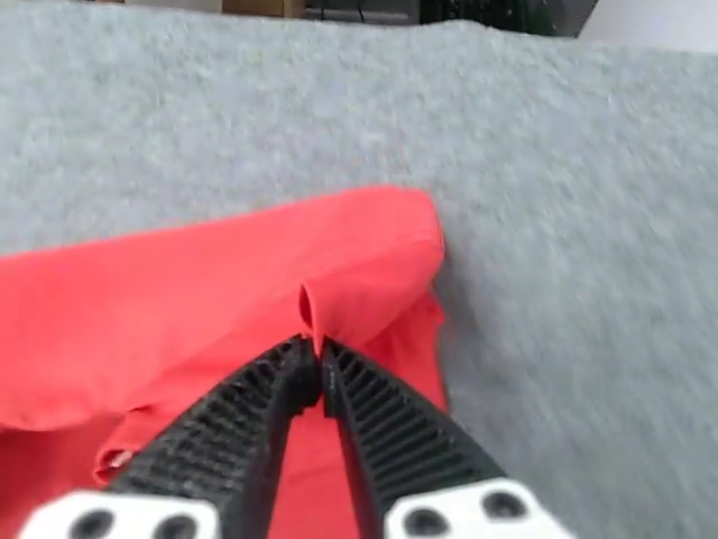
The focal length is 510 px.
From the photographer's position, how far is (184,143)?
1.065 ft

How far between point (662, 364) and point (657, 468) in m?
0.05

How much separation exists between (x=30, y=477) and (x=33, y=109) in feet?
0.80

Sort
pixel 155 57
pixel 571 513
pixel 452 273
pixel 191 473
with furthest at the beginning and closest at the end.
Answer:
pixel 155 57
pixel 452 273
pixel 571 513
pixel 191 473

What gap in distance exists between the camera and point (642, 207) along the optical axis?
11.62 inches

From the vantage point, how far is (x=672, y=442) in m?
0.24

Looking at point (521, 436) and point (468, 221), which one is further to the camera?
point (468, 221)

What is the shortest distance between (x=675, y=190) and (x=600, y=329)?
10.1cm

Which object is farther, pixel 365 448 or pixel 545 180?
pixel 545 180

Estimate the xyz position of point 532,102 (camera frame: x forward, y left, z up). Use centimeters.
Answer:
(32.5, -11.5, 10.2)

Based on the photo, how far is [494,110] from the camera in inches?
12.77

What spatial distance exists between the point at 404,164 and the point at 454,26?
0.379ft

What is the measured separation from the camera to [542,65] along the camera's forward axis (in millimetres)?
336

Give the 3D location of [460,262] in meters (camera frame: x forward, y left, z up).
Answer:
(0.286, -0.061, 0.000)

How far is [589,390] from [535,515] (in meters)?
0.20

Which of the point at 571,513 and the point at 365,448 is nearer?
the point at 365,448

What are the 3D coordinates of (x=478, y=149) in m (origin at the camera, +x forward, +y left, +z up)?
(0.314, -0.078, 0.069)

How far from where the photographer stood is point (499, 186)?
304 mm

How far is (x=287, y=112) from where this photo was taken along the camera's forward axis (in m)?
0.33

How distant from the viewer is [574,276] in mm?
281

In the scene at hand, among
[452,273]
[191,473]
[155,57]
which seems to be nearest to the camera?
[191,473]

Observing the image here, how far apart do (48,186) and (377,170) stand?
20.3cm

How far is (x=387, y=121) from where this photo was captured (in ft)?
1.06
